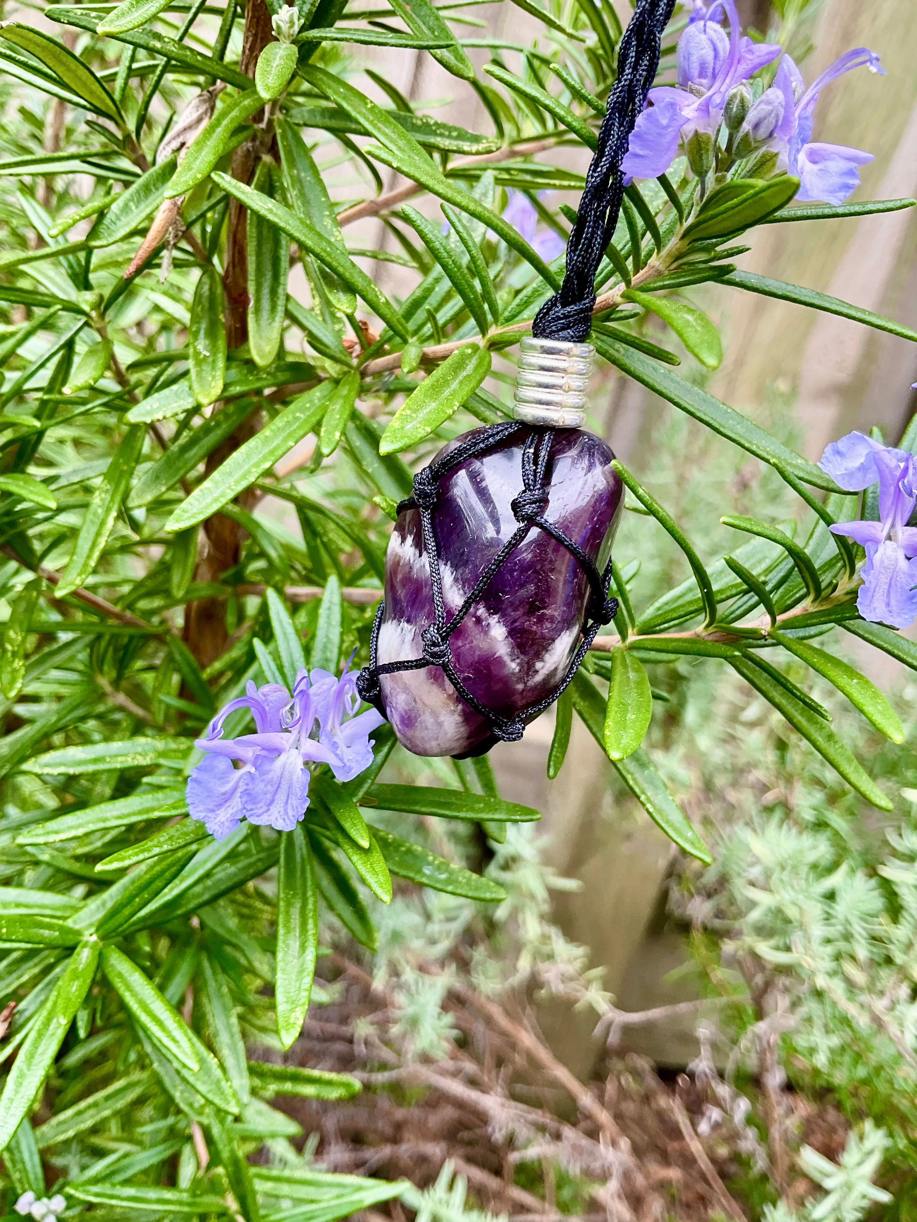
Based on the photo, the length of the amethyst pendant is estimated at 3.0 centimeters.
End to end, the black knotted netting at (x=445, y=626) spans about 2.9 centimeters.
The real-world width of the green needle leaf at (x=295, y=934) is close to 0.4 centimeters.
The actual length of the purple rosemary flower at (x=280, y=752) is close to 1.9 centimeters.
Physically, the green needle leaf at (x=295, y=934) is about 2.2 centimeters in length.
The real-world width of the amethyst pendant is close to 1.9 centimeters.
